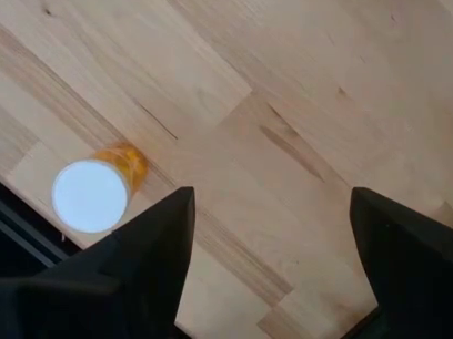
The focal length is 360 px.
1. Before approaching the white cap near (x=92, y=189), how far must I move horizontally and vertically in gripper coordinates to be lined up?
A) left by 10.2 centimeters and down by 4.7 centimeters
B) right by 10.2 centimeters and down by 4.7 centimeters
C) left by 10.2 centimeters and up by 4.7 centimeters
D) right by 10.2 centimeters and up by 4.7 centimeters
A
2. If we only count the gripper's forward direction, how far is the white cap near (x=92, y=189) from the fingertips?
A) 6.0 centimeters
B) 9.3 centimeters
B
